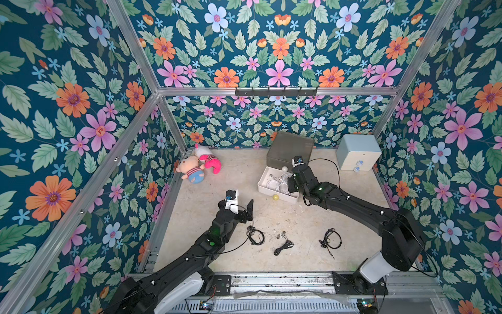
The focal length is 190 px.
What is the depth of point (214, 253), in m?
0.603
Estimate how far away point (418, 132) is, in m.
0.860
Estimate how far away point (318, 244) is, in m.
0.859
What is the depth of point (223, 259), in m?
0.820
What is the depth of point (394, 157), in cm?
102.4
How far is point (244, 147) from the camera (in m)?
1.254
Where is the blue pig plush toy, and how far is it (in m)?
(189, 164), 1.052 m
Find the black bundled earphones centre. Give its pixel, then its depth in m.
(288, 243), 0.849 m
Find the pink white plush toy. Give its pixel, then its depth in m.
(205, 155), 1.062 m
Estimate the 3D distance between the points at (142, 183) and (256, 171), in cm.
56.6
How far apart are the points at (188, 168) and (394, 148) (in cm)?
110.7
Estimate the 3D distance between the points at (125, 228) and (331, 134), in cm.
114.8
